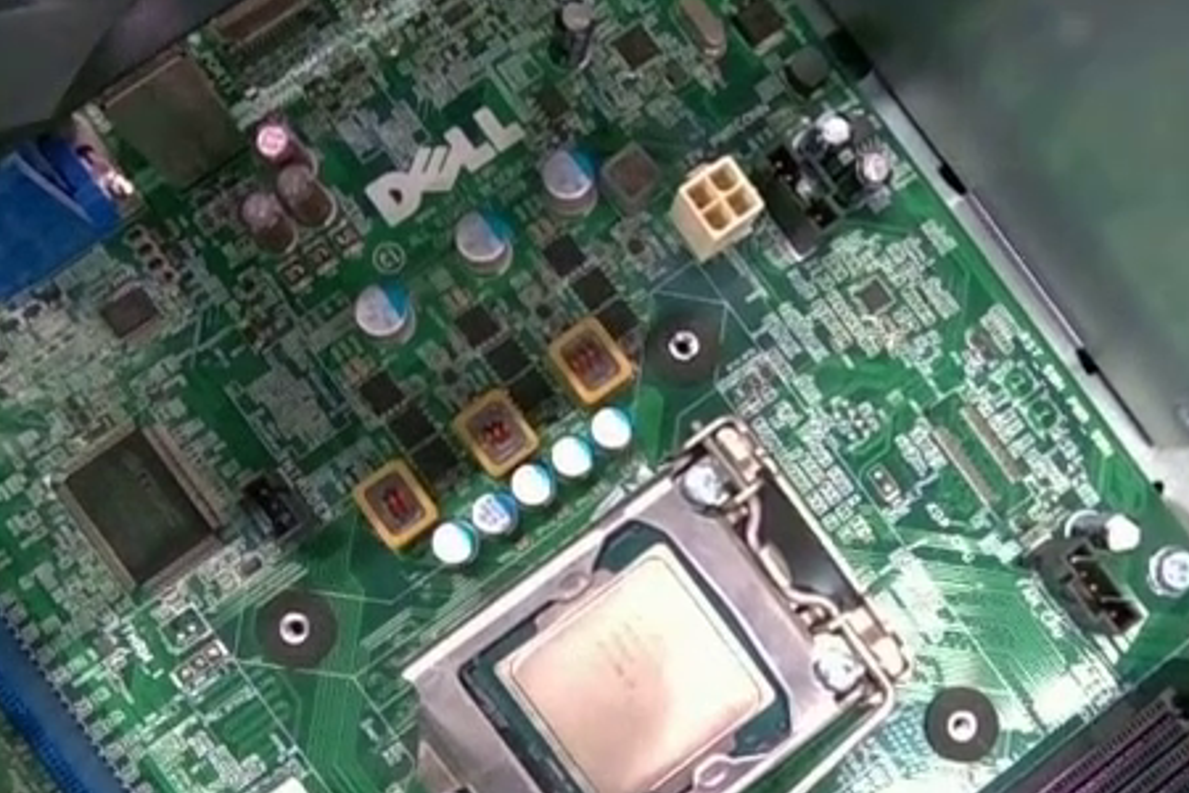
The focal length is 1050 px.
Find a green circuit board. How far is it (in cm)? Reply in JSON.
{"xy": [936, 437], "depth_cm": 17.1}
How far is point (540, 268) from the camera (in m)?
0.168
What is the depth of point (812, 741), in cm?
16.4
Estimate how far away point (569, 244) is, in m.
0.168
